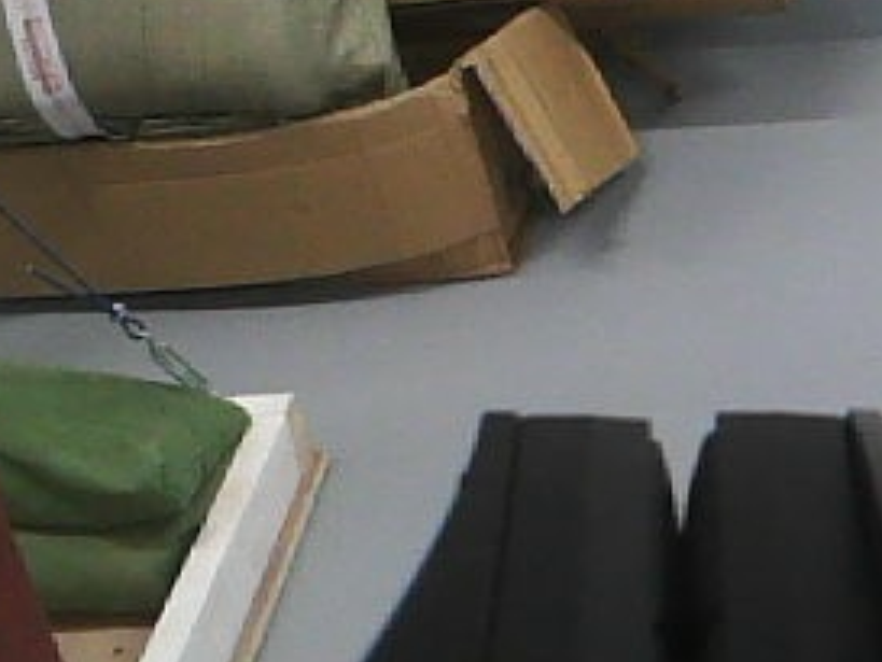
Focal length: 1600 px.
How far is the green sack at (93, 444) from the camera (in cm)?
145.5
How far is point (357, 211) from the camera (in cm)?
172.7
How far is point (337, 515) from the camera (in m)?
1.495
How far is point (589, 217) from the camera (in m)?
1.915
